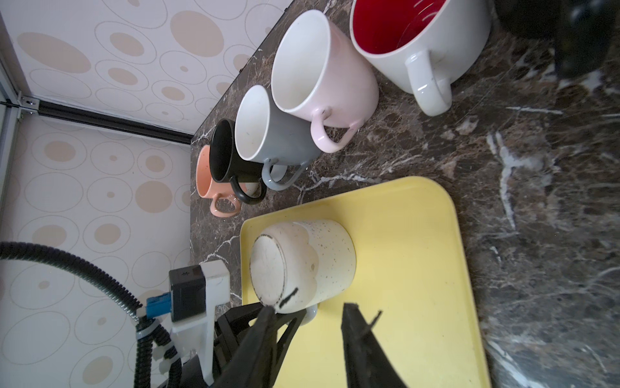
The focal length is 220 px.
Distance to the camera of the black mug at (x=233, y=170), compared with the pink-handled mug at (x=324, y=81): farther.
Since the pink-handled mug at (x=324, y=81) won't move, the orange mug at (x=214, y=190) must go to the right in the image to meet it.
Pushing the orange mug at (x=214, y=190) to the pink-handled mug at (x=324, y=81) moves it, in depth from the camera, closer
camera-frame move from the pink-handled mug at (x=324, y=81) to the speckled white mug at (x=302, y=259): 0.019 m to the left, 0.144 m down and 0.033 m forward
